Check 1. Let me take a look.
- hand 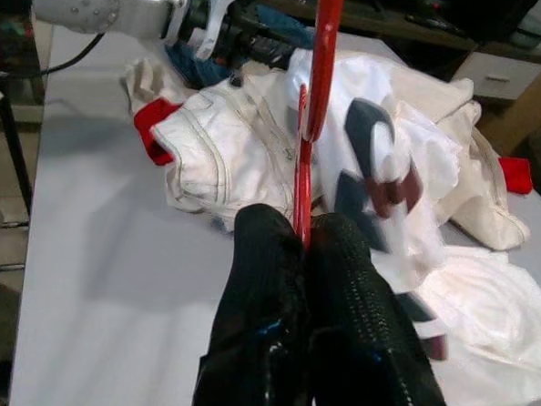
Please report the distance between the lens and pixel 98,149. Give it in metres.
0.368 m

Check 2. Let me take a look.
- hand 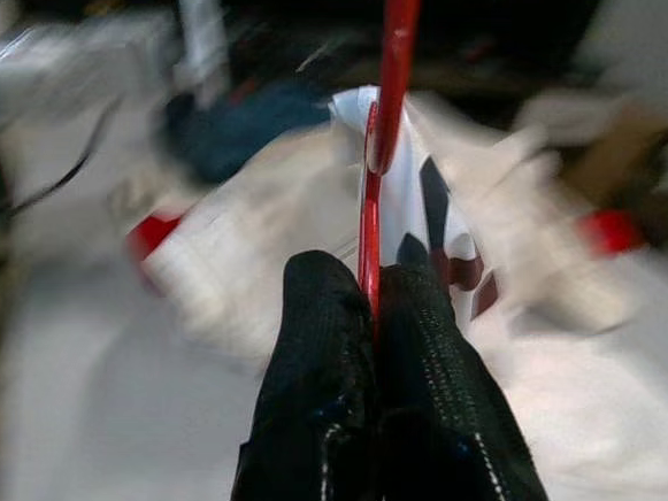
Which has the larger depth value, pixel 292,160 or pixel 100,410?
pixel 292,160

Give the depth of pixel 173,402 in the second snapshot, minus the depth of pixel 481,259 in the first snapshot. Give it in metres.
-0.110 m

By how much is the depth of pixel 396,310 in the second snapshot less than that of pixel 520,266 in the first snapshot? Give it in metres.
0.374 m

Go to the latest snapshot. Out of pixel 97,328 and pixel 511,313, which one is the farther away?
pixel 511,313

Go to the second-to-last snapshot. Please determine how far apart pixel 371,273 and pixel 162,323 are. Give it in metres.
0.239 m

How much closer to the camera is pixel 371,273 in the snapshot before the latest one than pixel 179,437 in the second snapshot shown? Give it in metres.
0.218 m

